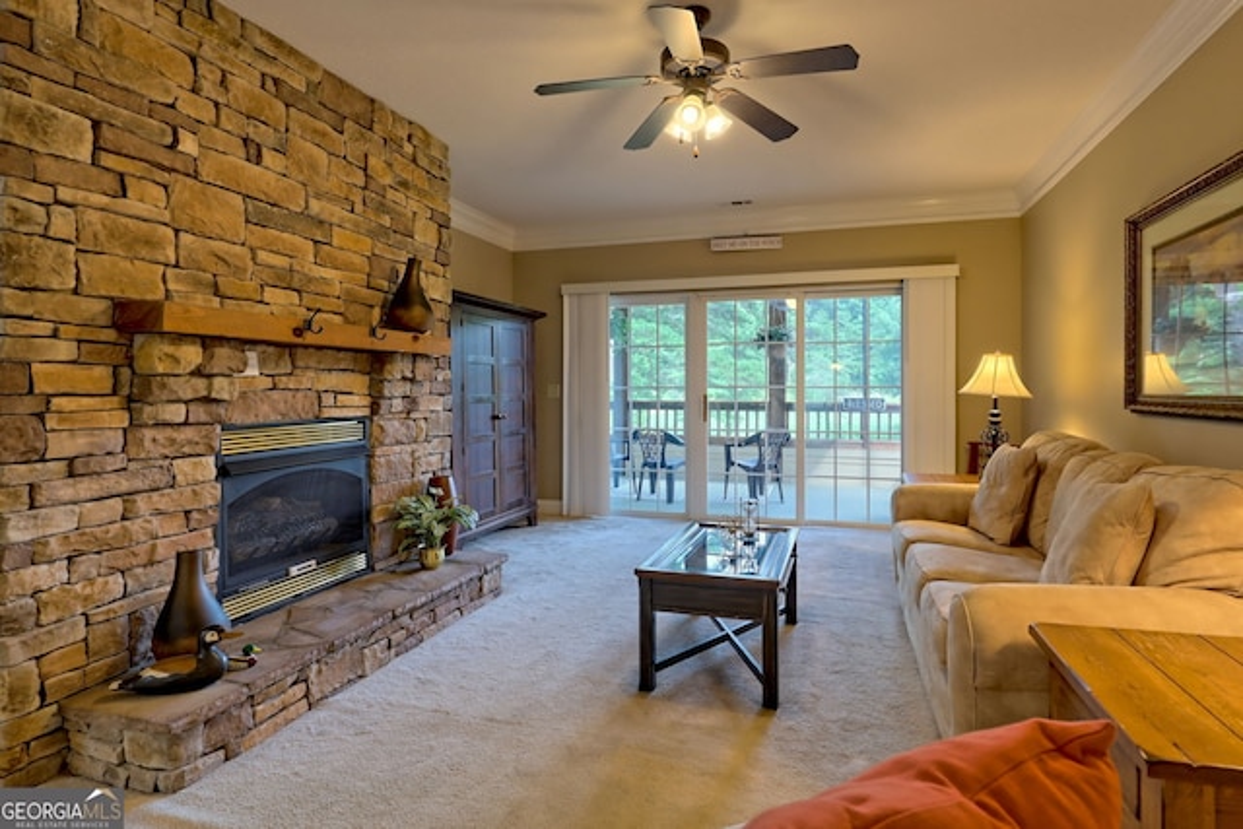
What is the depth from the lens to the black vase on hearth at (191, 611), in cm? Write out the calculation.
Edge pixels: (191, 550), (191, 654)
Real size across the line of sight ≈ 34.8 cm
Size in the image = 654 - 550 = 104 px
Focal length ≈ 660 px
Distance = focal length * real size / size in the image = 660 * 34.8 / 104 = 220.8 cm
